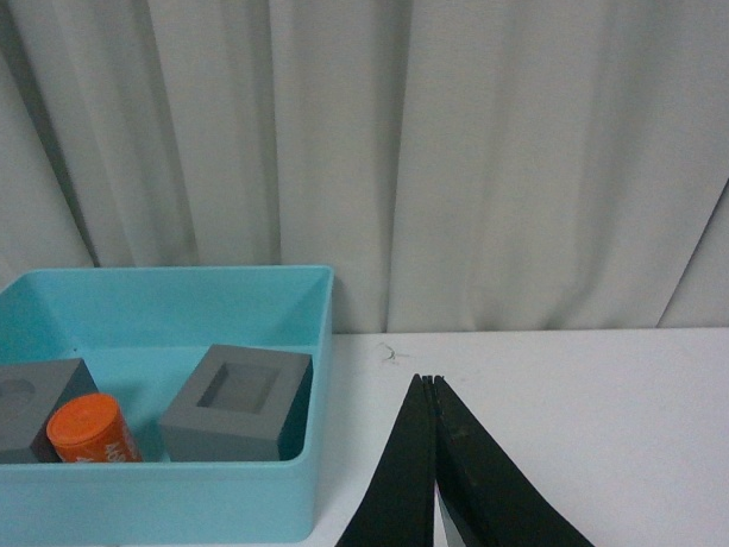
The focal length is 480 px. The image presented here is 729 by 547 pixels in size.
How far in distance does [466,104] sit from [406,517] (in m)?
0.380

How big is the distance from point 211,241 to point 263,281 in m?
0.066

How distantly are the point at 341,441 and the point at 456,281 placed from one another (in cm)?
20.3

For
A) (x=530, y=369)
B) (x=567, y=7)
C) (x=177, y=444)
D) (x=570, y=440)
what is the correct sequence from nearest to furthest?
(x=177, y=444)
(x=567, y=7)
(x=570, y=440)
(x=530, y=369)

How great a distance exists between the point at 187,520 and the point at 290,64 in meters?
0.347

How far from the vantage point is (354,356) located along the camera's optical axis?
521 mm

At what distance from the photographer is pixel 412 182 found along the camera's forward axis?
0.432 metres

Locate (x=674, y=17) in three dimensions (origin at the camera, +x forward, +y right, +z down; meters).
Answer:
(0.366, 0.243, -0.201)

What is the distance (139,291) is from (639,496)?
1.647 ft

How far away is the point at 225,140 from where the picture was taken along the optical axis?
0.420 meters

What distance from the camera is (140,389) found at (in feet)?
1.577

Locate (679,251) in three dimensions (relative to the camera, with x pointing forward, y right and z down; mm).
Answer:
(482, 326, -23)

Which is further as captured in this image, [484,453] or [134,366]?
[134,366]

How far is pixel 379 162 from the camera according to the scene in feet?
1.433

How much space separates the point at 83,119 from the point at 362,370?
13.96 inches

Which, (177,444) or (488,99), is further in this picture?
(488,99)

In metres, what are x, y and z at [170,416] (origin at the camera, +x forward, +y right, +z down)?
(0.341, -0.140, 0.104)

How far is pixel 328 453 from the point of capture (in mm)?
414

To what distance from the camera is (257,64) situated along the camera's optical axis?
39.7 cm

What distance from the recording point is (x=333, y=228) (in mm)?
472

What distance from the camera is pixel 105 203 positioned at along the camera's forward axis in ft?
1.546

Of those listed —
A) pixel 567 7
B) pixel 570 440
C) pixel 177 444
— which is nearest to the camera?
pixel 177 444

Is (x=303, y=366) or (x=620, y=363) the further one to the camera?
(x=620, y=363)
